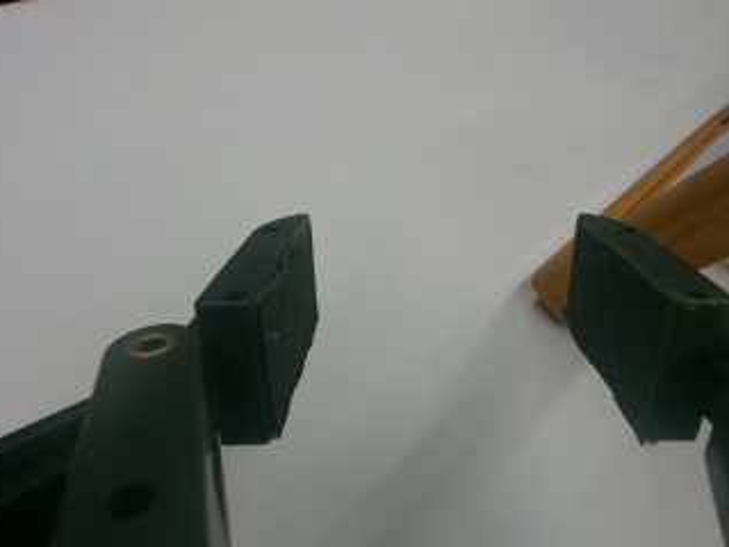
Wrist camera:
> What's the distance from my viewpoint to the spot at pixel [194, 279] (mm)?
187mm
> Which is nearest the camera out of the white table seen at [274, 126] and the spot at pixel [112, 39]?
The white table seen at [274, 126]
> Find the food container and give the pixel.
Not in this picture
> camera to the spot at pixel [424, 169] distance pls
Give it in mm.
237mm
